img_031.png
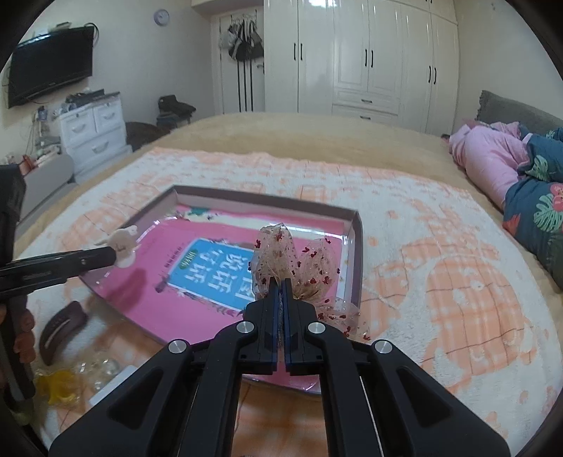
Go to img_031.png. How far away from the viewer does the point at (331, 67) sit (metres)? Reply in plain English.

The camera is separated from the point at (331, 67) by 1.854 m.

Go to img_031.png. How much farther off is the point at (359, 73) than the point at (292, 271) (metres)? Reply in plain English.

Compared with the point at (292, 271), the point at (359, 73) is farther from the lens by 1.671 m.

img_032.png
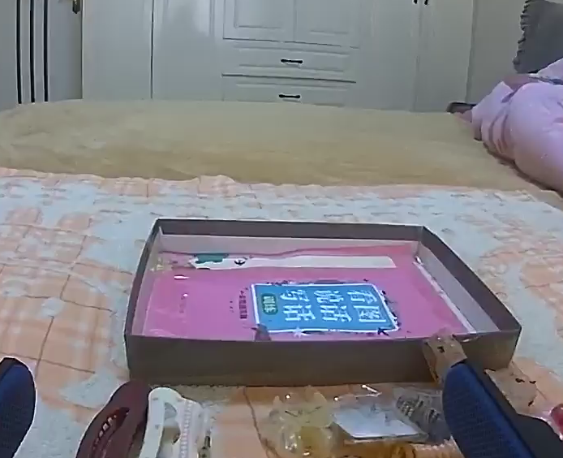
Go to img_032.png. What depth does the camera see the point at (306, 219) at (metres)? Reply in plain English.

In camera coordinates, the point at (306, 219) has a depth of 0.639 m.

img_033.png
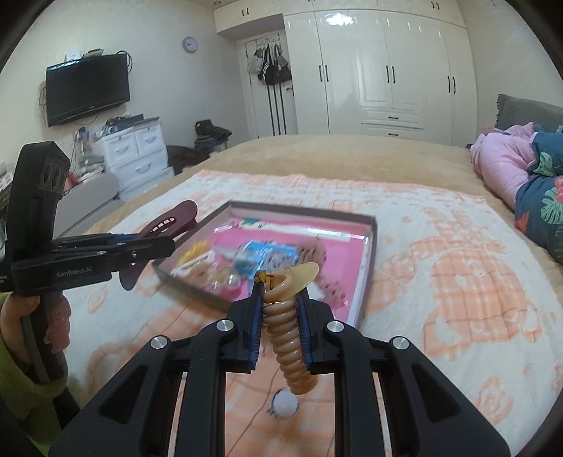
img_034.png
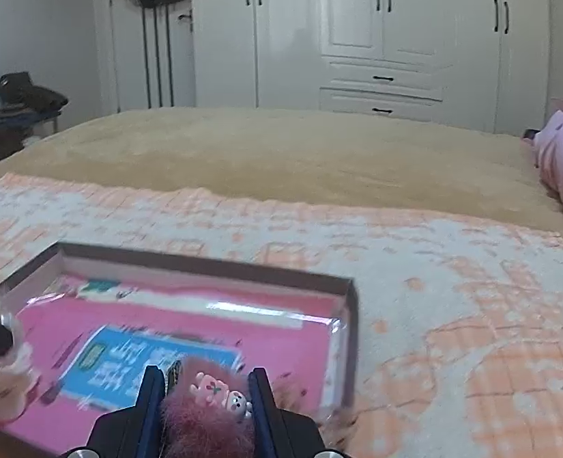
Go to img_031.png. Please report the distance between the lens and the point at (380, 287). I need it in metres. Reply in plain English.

The point at (380, 287) has a depth from the camera of 0.213 m.

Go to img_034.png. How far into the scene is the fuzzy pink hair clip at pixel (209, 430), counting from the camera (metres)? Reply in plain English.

Looking through the camera, the fuzzy pink hair clip at pixel (209, 430) is about 0.092 m away.

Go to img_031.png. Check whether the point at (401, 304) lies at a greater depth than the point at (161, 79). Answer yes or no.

No

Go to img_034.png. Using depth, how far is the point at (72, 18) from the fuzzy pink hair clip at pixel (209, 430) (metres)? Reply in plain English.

Between the point at (72, 18) and the fuzzy pink hair clip at pixel (209, 430), the distance is 3.392 m.

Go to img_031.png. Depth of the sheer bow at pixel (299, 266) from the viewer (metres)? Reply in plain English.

The distance between the lens and the sheer bow at pixel (299, 266) is 0.142 m.

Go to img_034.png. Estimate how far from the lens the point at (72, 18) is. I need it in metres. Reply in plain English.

The point at (72, 18) has a depth from the camera of 2.620 m.

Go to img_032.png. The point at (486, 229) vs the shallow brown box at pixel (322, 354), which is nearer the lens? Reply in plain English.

Of the point at (486, 229) and the shallow brown box at pixel (322, 354), the camera is closer to the shallow brown box at pixel (322, 354).

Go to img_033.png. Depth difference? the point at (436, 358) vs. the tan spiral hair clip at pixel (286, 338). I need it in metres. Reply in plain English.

The additional distance from the camera to the point at (436, 358), beyond the tan spiral hair clip at pixel (286, 338), is 0.053 m.

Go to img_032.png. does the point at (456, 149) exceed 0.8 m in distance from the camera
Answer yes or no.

Yes

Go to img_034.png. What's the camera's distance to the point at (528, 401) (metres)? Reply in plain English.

The point at (528, 401) has a depth from the camera of 0.266 m.

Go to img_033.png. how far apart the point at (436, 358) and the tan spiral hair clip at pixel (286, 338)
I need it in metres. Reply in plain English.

Straight-line distance, the point at (436, 358) to the tan spiral hair clip at pixel (286, 338): 0.186 m.

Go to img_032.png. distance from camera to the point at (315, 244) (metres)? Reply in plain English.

The image puts the point at (315, 244) at a depth of 0.548 m.

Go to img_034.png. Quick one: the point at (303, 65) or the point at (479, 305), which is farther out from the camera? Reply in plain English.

For the point at (479, 305) versus the point at (303, 65), the deeper object is the point at (303, 65).

